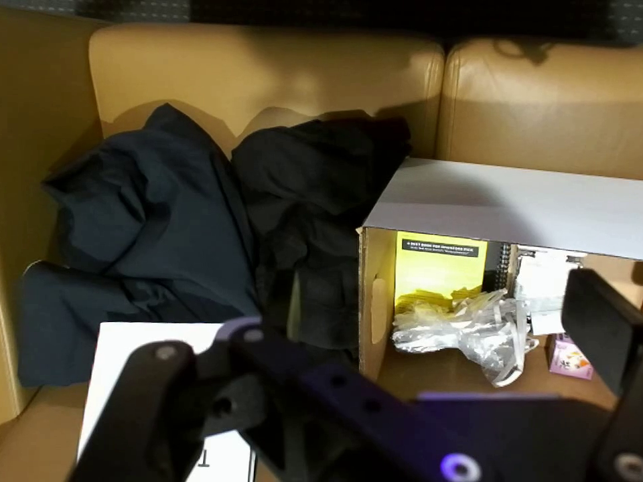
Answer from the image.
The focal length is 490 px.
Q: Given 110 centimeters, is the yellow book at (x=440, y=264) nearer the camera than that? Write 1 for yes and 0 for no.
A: 1
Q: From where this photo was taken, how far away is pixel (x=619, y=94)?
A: Estimated at 67 centimeters.
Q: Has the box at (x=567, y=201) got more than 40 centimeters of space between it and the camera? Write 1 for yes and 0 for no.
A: 1
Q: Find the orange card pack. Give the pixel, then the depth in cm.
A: This image doesn't seem to have an orange card pack in it.
